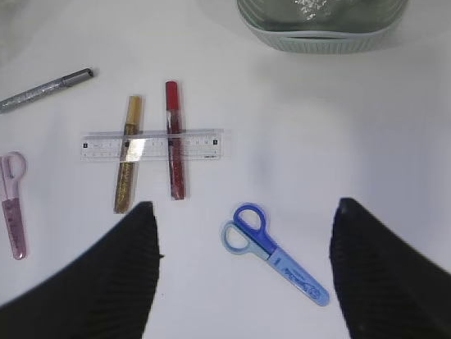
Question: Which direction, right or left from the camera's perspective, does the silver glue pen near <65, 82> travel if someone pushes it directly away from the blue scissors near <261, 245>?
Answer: Left.

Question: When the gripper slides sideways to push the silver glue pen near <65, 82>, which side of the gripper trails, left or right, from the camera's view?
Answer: Right.

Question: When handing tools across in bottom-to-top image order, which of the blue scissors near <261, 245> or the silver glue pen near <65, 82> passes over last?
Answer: The silver glue pen.

